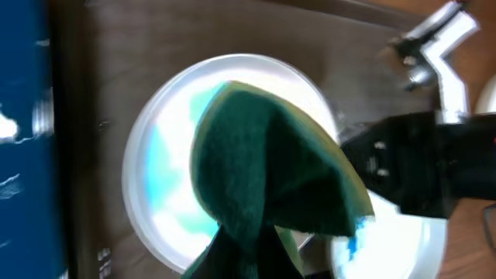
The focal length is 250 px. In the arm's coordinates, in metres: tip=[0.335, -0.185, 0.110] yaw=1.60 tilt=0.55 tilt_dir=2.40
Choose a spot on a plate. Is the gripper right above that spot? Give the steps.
Plate: at (167, 162)
Spot straight below the gripper: (189, 170)
Offset right in the image: about -0.017 m
Offset up in the image: about 0.008 m
Image right, in the arm's axes = (cos(yaw), sin(yaw)) = (cos(1.60), sin(1.60)) = (-0.029, 1.000)
Image up, in the arm's axes = (-sin(yaw), cos(yaw)) = (-1.000, -0.029)
Move = offset right * image right + offset up * image up = -0.017 * (-0.029, 1.000) + 0.008 * (-1.000, -0.029) = (-0.008, -0.017) m
Goal = tip + move = (0.335, -0.185) + (-0.008, -0.017) = (0.327, -0.202) m
Length of the move = sqrt((-0.008)^2 + (-0.017)^2) = 0.019 m
Lined up (within 0.02 m)? 0.019 < 0.02, so yes
